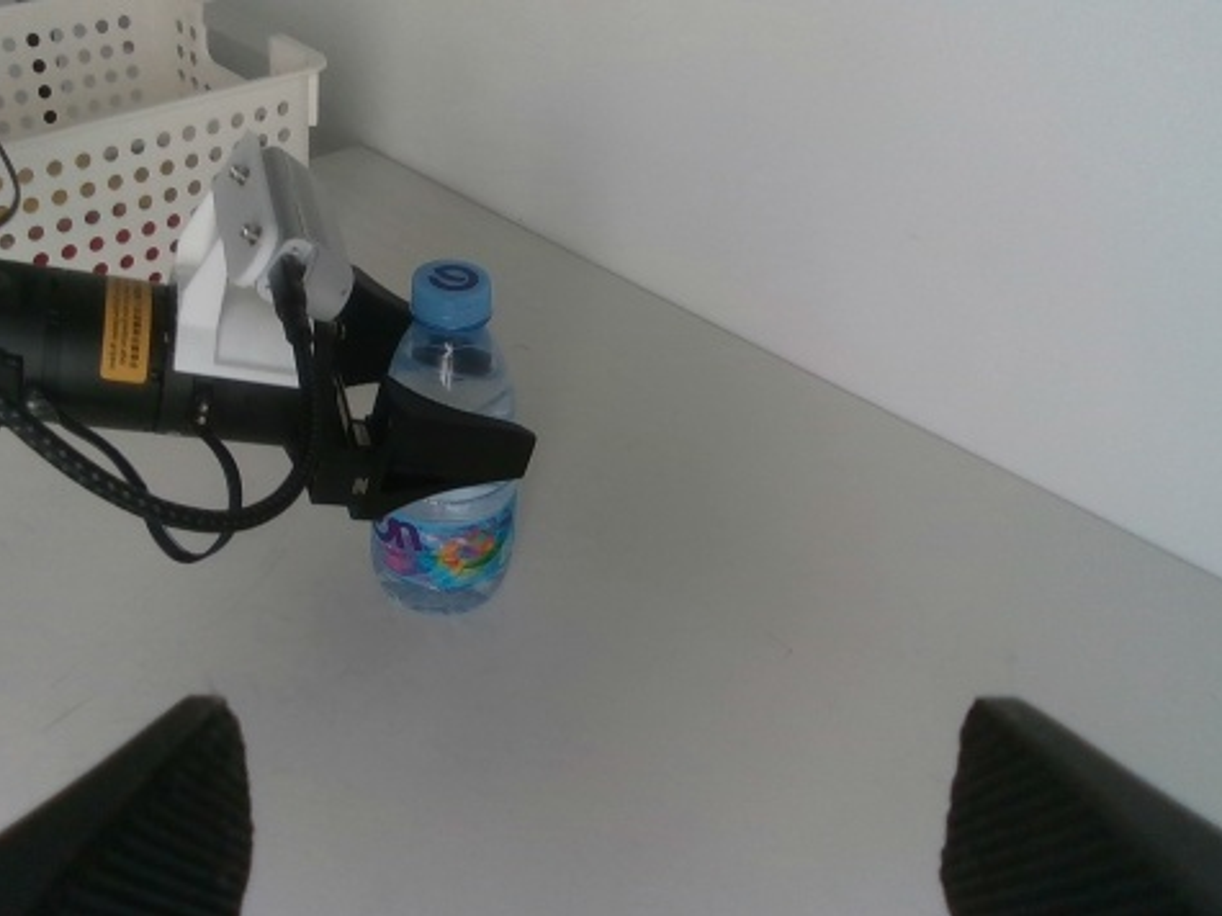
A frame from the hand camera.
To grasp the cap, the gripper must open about 3 centimeters.
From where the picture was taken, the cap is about 43 centimeters away.
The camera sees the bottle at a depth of 48 centimeters.
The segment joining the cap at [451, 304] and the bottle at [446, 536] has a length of 10 centimeters.
